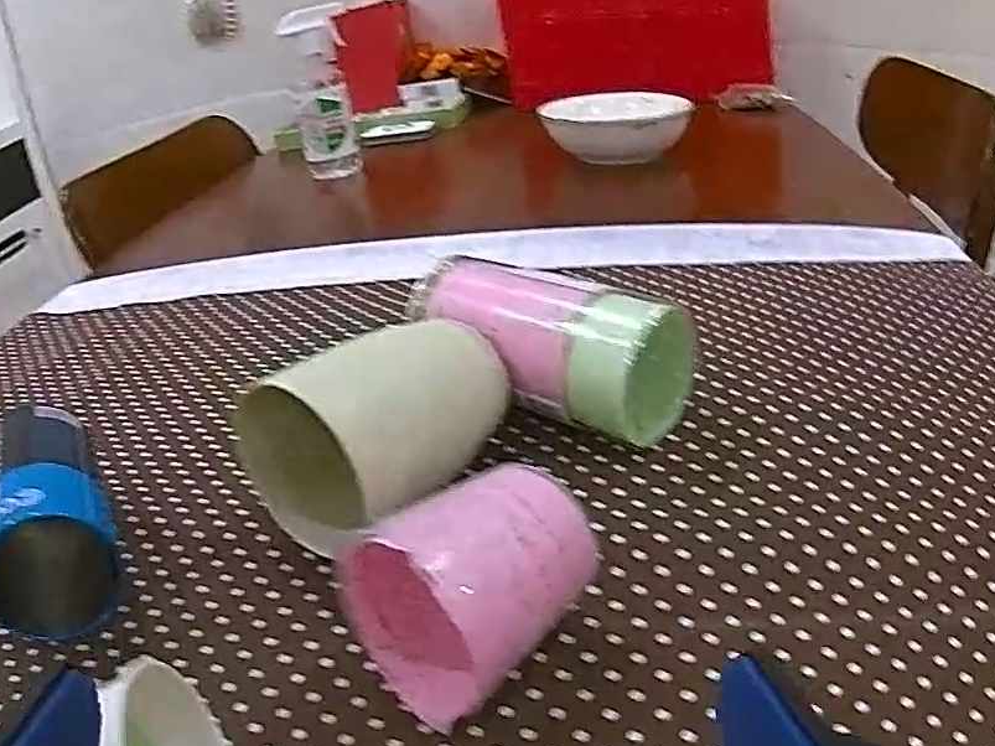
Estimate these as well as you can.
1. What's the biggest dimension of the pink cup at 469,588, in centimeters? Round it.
9 cm
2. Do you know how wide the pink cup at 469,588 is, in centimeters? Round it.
6 cm
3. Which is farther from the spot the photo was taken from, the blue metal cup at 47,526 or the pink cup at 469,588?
the blue metal cup
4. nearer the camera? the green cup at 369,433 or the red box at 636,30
the green cup
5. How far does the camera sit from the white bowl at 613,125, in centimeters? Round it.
70 cm
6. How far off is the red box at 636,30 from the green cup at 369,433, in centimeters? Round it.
97 cm
